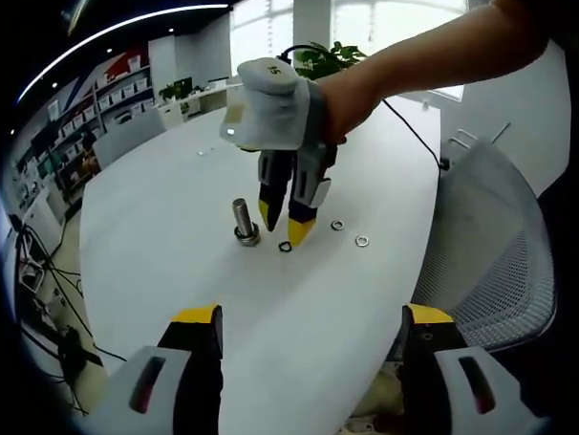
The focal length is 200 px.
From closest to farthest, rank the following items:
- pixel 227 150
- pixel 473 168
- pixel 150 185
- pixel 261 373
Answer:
pixel 261 373 < pixel 473 168 < pixel 150 185 < pixel 227 150

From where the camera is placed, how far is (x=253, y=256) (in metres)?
0.267

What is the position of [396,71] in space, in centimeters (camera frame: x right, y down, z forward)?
(10.6, -15.2, 14.5)

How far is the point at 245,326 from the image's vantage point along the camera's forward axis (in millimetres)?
195

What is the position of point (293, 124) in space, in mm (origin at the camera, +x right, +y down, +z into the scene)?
(2, -71, 144)

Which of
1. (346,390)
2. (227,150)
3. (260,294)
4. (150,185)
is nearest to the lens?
(346,390)

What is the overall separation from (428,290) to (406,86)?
0.820 ft

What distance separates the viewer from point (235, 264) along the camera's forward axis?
0.258 metres

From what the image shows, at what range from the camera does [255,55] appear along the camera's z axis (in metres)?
2.861

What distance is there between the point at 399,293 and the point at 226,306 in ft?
0.682

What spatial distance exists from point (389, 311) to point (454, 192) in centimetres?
31.5

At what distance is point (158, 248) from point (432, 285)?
417 millimetres

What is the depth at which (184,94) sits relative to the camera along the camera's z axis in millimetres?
2531

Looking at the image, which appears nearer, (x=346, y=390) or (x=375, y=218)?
(x=346, y=390)

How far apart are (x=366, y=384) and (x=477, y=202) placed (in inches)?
13.14

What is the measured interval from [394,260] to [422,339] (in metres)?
0.200

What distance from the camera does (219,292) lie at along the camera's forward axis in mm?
228

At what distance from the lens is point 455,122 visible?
5.279 feet

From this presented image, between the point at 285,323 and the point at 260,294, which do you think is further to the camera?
the point at 260,294

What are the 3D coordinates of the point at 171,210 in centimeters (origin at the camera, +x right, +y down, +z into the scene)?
(-23.7, -1.4, 35.6)

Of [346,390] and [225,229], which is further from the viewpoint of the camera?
[225,229]

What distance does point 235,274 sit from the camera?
0.246 metres

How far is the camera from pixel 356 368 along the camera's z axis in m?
0.151
